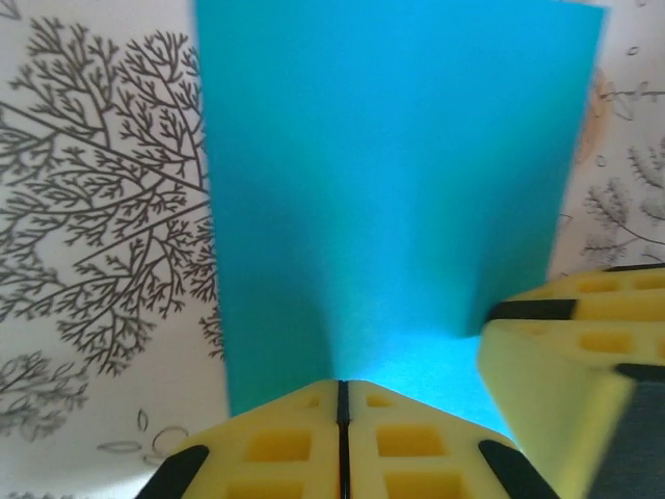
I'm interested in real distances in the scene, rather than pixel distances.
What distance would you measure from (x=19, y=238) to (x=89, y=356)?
24mm

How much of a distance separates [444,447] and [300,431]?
2.4 cm

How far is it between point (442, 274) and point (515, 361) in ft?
0.087

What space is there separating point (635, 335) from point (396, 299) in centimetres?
5.1

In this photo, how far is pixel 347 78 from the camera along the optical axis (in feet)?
0.258

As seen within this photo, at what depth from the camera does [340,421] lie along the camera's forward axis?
0.242 ft

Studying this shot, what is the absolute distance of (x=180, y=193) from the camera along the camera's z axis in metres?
0.072

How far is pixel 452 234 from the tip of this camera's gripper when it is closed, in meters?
0.048

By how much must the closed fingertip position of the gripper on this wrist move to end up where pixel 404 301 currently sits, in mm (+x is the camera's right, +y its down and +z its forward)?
(15, -21, 7)

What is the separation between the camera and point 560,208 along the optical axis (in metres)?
0.117

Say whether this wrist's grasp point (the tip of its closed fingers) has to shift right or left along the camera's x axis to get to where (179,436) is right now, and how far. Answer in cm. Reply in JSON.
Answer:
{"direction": "left", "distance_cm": 3.5}

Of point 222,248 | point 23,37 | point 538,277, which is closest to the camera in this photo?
point 23,37

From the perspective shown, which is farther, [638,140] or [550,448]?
[638,140]

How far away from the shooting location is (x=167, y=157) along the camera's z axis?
0.070 m

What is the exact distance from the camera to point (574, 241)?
0.406ft

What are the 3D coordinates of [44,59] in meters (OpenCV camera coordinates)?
(-0.043, -0.028, 0.059)

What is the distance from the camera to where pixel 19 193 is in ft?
0.204

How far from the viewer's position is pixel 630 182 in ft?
0.419

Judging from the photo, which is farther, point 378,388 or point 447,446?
point 378,388

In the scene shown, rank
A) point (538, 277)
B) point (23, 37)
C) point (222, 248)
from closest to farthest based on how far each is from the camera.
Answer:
1. point (23, 37)
2. point (222, 248)
3. point (538, 277)

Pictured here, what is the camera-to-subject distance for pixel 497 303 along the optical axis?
0.380 feet

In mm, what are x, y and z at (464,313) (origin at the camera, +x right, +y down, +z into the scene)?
(36, 17, 111)

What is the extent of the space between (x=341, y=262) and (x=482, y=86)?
52 mm

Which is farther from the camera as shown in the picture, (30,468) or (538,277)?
(538,277)

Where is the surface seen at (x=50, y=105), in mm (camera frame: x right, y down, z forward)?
(-43, -22, 61)

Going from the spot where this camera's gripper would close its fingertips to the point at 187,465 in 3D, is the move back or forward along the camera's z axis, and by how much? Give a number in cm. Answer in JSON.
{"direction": "back", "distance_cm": 3.5}
